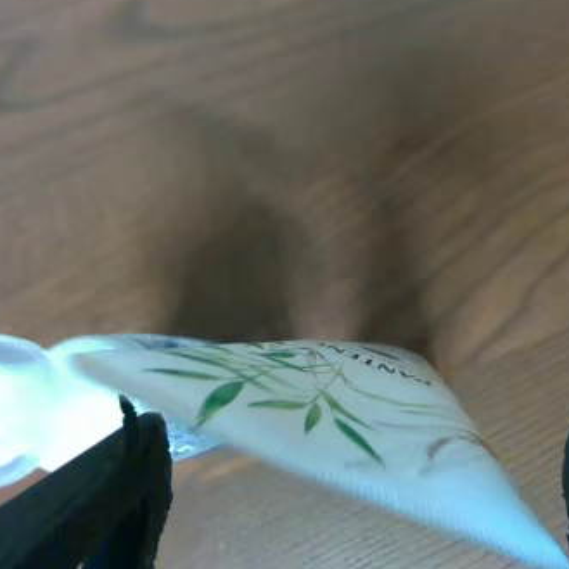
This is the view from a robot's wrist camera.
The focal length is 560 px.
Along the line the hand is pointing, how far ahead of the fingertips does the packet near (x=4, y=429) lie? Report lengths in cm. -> Something like 3.0 cm.
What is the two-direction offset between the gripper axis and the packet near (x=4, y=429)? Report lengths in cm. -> Aligning the claw with the packet near (x=4, y=429) in the gripper frame takes 8.5 cm to the left and 2.1 cm down.
